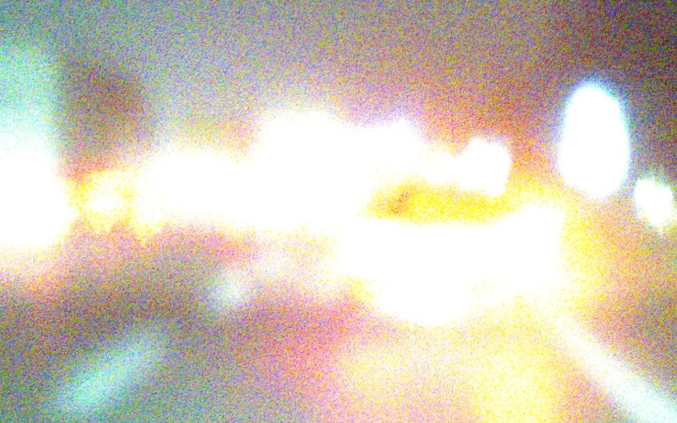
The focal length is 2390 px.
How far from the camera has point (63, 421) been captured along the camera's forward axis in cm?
1455

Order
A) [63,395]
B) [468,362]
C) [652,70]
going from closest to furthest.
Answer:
1. [63,395]
2. [468,362]
3. [652,70]

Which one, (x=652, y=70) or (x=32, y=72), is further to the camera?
(x=652, y=70)

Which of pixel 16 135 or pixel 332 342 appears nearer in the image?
pixel 332 342

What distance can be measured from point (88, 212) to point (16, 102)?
2420mm

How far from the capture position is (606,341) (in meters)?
21.9

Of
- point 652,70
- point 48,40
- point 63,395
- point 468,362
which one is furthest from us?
point 652,70

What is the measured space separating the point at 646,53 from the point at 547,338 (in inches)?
2357

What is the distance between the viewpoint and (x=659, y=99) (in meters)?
79.2

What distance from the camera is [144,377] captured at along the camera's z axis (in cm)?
1817

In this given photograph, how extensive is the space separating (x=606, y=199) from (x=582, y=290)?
2350 inches

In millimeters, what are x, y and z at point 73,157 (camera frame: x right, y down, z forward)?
(-4931, -1000, 44668)

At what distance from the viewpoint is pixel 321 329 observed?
67.2 feet

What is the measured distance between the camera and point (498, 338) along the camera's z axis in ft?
67.0

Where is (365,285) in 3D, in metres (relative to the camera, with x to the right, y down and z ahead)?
(0.22, 0.62, 20.28)

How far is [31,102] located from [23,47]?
41.1 inches

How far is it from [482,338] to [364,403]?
4943 millimetres

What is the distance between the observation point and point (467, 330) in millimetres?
20386

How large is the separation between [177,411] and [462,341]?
5408 millimetres

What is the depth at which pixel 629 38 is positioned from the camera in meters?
79.3

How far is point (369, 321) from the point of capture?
807 inches

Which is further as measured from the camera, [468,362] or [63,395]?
[468,362]

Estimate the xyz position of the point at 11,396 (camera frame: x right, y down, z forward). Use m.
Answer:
(-2.19, 1.23, 16.18)
